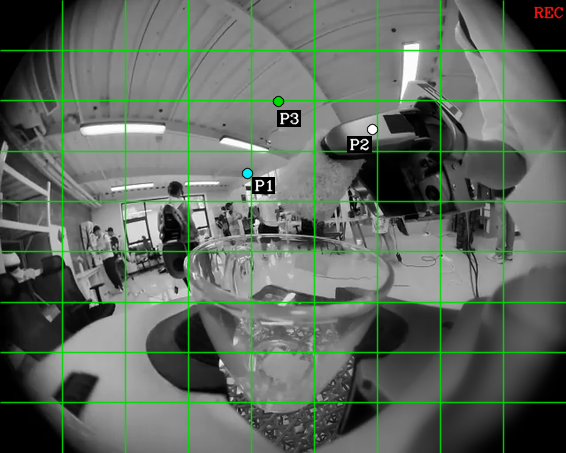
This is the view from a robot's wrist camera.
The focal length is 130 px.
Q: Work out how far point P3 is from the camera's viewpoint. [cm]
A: Around 174 cm.
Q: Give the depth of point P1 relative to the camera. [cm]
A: About 482 cm.
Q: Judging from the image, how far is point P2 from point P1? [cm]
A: Close to 533 cm.
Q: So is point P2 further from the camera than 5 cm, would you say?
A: yes
